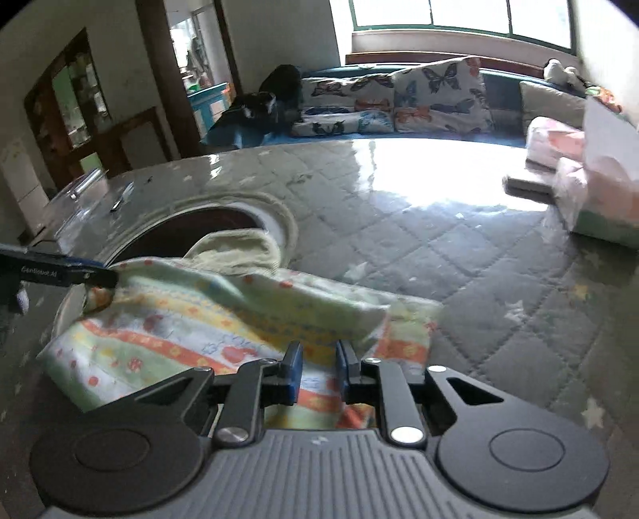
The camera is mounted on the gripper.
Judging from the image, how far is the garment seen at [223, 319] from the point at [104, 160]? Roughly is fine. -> About 350 centimeters.
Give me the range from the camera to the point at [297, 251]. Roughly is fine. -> About 26 centimeters.
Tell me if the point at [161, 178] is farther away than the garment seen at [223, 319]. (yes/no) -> Yes.
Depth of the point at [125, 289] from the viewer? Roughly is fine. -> About 23 centimeters.
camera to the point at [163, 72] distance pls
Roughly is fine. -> About 189 centimeters.
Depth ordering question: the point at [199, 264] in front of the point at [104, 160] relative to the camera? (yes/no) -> Yes.
